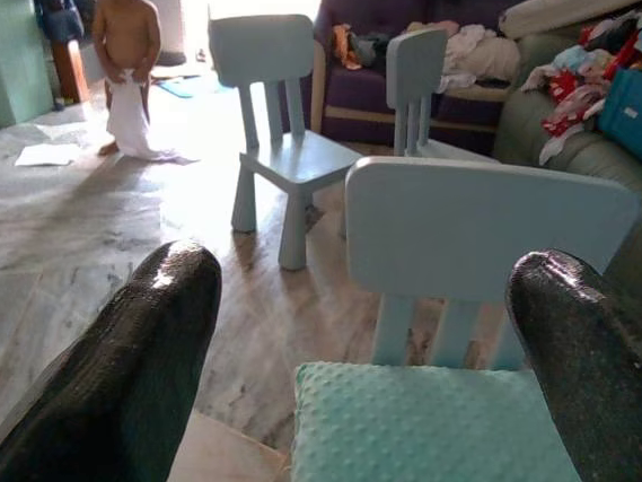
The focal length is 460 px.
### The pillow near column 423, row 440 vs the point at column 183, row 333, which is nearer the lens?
Comparing the pillow near column 423, row 440 with the point at column 183, row 333, the nearer to the camera is the point at column 183, row 333.

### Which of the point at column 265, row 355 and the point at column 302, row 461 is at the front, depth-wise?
In the comparison between the point at column 265, row 355 and the point at column 302, row 461, the closer to the camera is the point at column 302, row 461.

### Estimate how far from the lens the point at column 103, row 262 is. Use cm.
The depth of the point at column 103, row 262 is 116.9 centimeters.

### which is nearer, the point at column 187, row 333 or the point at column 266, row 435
Checking the point at column 187, row 333 against the point at column 266, row 435, the one with less depth is the point at column 187, row 333.

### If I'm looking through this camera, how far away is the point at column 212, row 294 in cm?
The distance from the camera to the point at column 212, row 294 is 9.8 centimeters.

